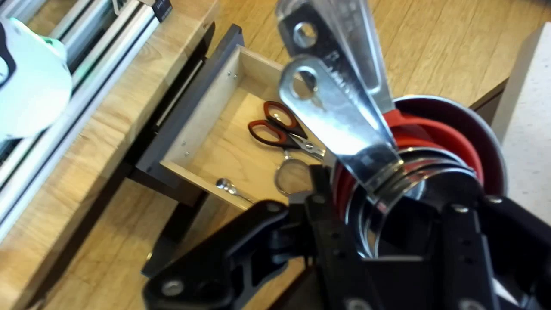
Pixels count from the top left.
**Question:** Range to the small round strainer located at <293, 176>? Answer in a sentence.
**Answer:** Measured from the camera, the small round strainer located at <293, 176> is 62.1 centimeters away.

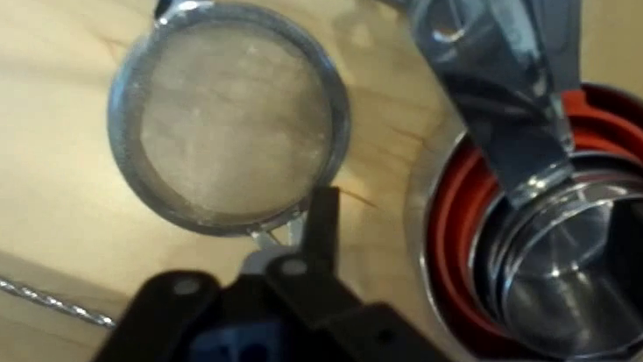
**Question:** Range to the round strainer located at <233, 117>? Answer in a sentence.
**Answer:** Measured from the camera, the round strainer located at <233, 117> is 21.6 centimeters away.

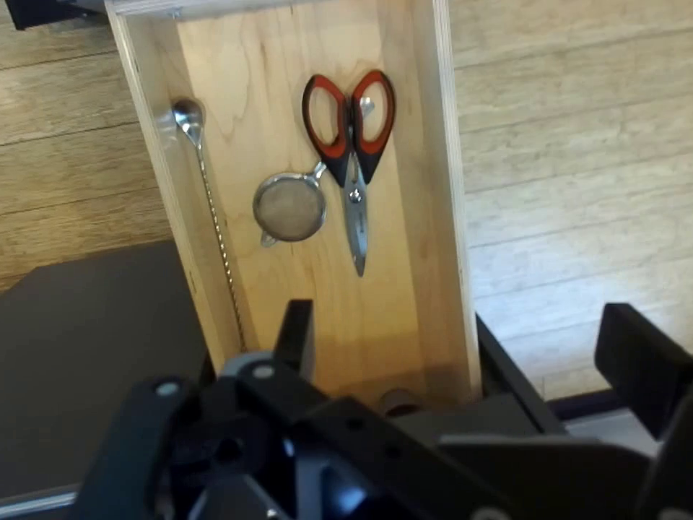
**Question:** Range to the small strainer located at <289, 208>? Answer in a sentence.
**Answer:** Measured from the camera, the small strainer located at <289, 208> is 56.7 centimeters away.

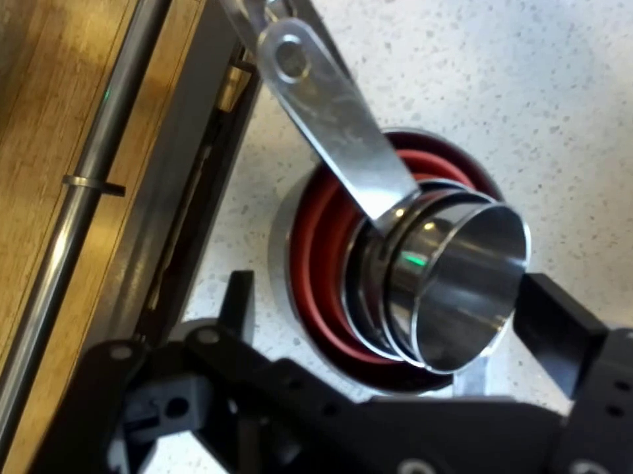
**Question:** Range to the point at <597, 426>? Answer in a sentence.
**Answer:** Measured from the camera, the point at <597, 426> is 8.1 centimeters away.

